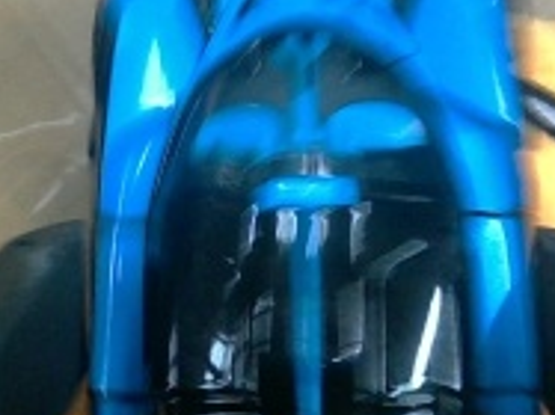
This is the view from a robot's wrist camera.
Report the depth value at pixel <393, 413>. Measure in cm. roughly 8.0 cm
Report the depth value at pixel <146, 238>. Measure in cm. roughly 8.6 cm
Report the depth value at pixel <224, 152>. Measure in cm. roughly 8.8 cm
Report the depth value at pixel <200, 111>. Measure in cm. roughly 9.0 cm
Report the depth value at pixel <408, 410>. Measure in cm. roughly 8.0 cm
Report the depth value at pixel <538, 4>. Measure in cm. roughly 24.8 cm
